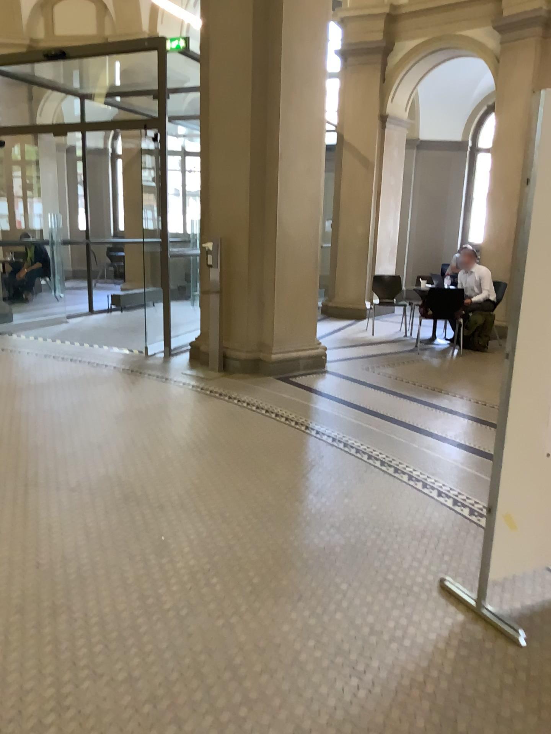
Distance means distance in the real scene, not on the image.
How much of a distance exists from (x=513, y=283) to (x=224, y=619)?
166 centimetres

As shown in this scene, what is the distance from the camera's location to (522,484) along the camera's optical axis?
2.37 meters

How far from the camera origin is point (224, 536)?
117 inches

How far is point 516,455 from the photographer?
2.30 metres

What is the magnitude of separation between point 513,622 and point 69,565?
1861 mm

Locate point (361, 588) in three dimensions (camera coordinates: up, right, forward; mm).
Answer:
(-937, 357, 2562)

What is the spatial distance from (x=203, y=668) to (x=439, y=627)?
0.90 m

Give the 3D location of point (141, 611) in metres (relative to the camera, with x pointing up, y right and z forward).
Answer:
(-0.96, -0.53, 2.37)

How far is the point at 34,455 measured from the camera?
3.88 metres

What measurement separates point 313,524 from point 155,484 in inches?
38.6

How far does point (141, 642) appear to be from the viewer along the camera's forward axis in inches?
86.3

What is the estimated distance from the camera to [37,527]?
2986 mm

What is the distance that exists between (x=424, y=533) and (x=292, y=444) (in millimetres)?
1395

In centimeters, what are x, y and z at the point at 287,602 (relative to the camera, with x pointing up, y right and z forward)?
(-96, 4, 245)

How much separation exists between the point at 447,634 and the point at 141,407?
3.21m

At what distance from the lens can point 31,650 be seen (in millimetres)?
2141

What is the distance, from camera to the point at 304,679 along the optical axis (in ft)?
6.68

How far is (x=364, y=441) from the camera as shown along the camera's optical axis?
433cm
